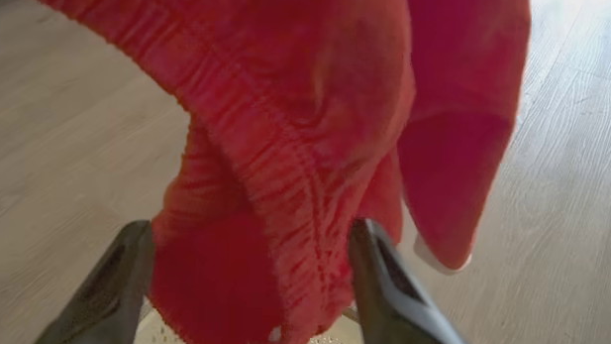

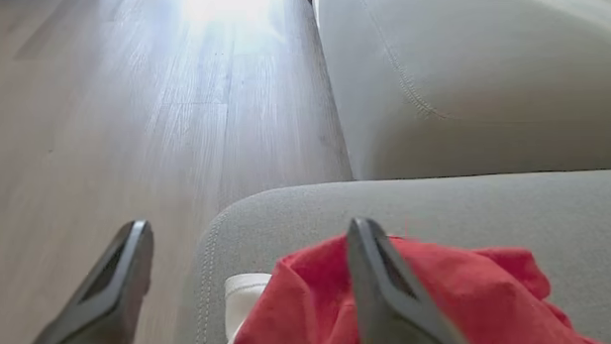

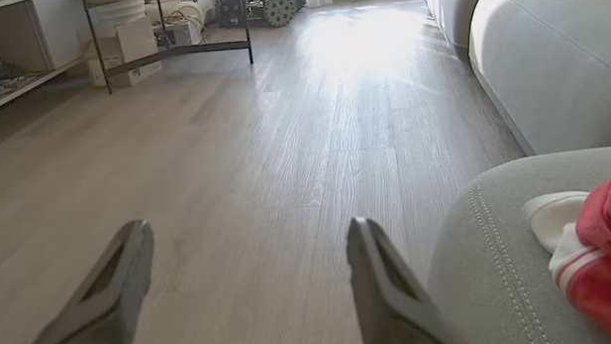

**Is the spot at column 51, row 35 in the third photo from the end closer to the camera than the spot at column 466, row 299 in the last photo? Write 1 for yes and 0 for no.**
0

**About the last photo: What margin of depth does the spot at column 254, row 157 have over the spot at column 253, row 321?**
58.5 cm

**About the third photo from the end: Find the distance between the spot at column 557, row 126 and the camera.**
99.3 cm

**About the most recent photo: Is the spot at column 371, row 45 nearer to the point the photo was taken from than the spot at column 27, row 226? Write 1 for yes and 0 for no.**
0

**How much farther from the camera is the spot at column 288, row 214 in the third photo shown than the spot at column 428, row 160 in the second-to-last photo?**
47.2 cm

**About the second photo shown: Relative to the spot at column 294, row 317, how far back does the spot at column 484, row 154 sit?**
37.7 cm

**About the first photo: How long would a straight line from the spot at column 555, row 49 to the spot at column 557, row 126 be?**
35.0 cm

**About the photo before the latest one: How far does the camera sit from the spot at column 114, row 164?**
107.4 cm

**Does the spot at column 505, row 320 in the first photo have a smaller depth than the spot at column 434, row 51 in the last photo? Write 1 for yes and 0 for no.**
1

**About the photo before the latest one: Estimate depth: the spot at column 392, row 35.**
81.5 cm

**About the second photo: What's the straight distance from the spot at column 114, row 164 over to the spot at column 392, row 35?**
66.4 cm

